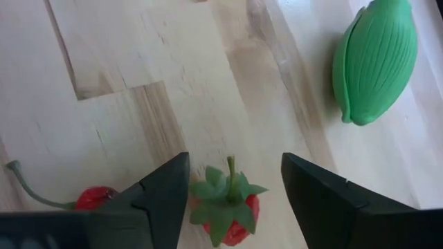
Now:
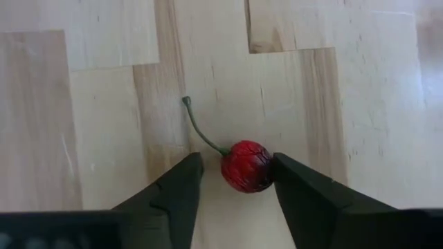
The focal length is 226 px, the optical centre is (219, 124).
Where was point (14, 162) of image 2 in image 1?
out of view
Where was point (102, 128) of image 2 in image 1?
out of view
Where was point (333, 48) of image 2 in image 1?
[161, 82]
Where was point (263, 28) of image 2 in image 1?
[87, 74]
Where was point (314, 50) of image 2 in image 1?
[144, 87]
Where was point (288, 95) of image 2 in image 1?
[127, 132]
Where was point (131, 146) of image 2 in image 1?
out of view
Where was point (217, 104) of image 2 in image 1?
[50, 157]
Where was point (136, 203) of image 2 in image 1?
on the gripper
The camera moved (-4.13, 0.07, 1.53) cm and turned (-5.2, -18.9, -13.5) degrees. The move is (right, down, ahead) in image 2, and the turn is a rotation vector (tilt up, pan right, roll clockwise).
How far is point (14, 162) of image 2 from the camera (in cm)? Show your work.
In image 1: out of view, so can't triangulate
Depth by eye ~ 10.9 cm
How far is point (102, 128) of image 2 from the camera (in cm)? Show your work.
In image 1: out of view, so can't triangulate
Depth by eye ~ 11.0 cm
